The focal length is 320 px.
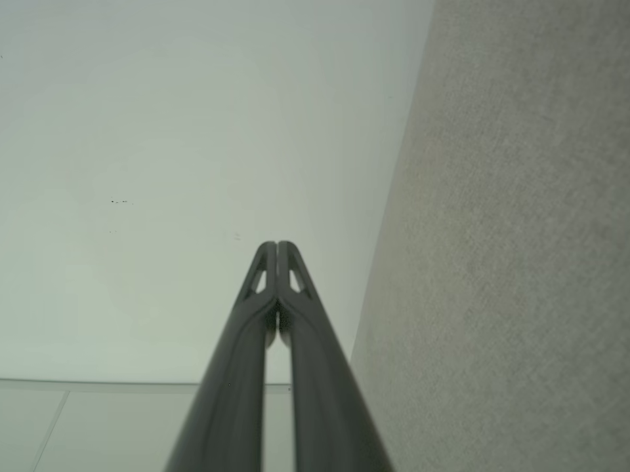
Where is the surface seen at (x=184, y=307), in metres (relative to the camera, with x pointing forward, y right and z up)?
(0.735, -0.310, -0.172)

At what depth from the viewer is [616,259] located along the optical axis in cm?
14.5

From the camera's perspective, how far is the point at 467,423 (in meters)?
0.241

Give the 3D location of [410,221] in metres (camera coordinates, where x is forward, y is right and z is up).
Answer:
(0.339, 0.095, 0.015)

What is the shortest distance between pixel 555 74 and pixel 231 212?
56.9cm

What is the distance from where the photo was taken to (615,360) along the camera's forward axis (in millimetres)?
145

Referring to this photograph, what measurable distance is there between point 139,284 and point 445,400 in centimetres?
66.1

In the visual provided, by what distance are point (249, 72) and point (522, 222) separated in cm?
48.0

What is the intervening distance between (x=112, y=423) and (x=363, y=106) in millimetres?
940

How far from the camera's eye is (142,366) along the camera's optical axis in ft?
2.736

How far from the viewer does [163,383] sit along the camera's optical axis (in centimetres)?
85.9

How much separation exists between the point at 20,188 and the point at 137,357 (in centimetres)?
51.0

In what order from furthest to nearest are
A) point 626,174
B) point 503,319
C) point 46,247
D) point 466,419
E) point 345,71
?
point 46,247, point 345,71, point 466,419, point 503,319, point 626,174

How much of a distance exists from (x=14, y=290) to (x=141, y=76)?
1.967 feet

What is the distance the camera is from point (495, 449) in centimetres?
21.5

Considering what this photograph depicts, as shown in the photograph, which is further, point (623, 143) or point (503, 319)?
point (503, 319)

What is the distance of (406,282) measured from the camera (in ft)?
1.140

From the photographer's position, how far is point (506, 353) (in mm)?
205

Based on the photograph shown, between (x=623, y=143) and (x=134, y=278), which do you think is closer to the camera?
(x=623, y=143)

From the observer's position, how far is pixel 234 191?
637 millimetres

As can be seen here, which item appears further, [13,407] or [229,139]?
[13,407]

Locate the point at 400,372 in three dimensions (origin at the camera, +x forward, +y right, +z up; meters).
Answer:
(0.359, 0.091, -0.147)

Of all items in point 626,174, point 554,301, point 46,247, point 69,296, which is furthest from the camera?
point 69,296
